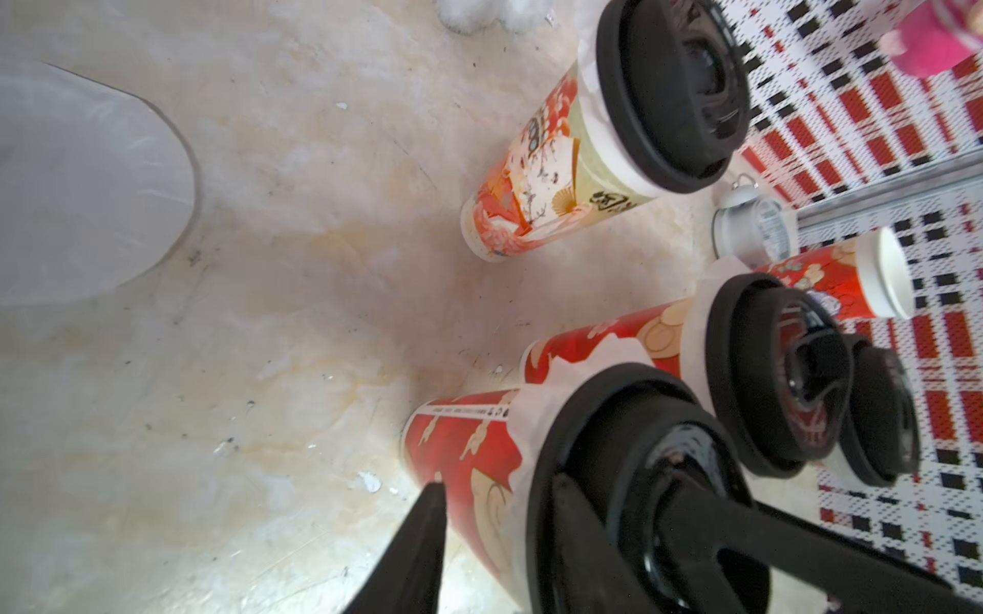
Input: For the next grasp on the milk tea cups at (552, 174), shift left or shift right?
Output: Right
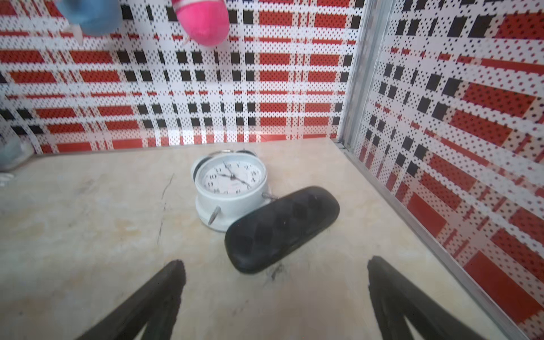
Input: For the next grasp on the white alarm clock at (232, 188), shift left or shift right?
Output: Left
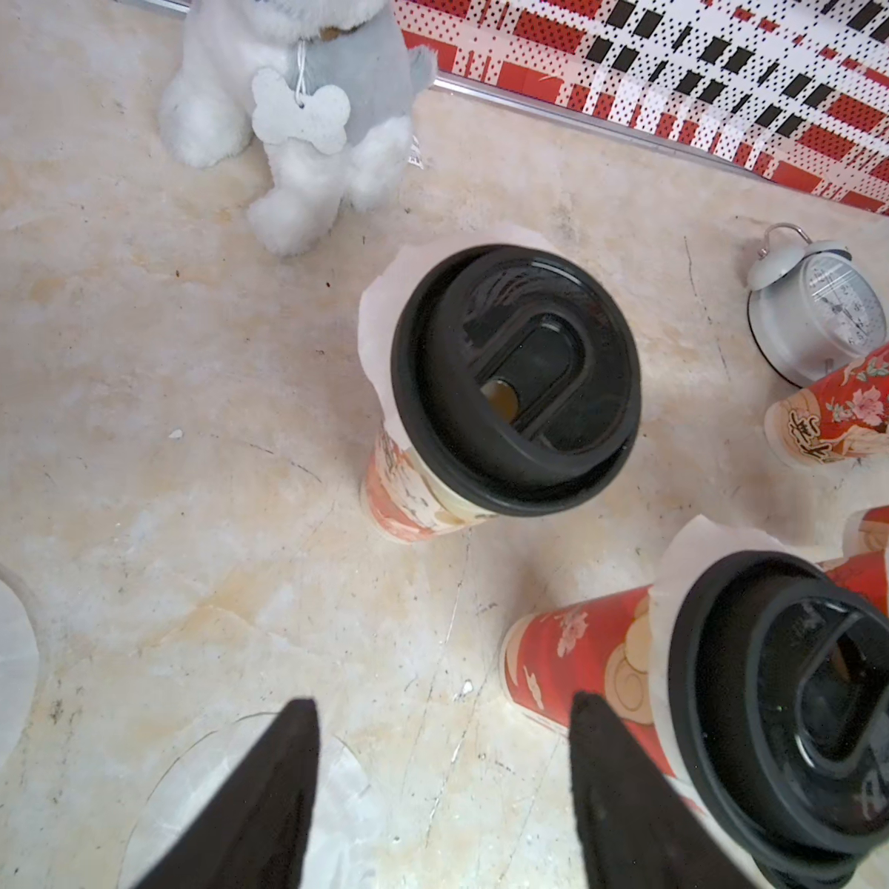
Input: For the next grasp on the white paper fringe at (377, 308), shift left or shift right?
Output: Left
